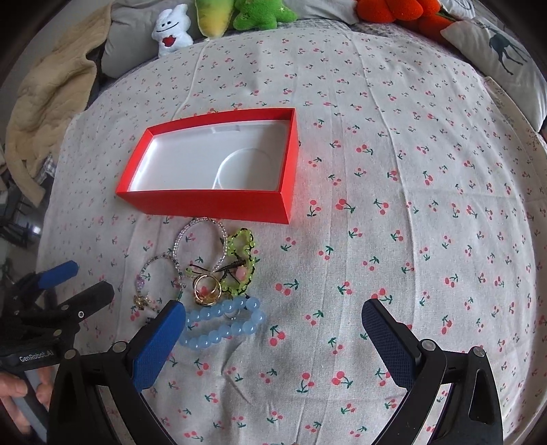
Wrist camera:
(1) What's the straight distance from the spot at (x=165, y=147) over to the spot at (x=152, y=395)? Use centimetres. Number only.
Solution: 27.1
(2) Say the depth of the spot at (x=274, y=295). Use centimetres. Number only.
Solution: 16.9
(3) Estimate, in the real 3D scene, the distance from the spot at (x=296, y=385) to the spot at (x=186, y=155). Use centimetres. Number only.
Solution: 23.7
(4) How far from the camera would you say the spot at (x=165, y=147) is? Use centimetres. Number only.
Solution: 20.1
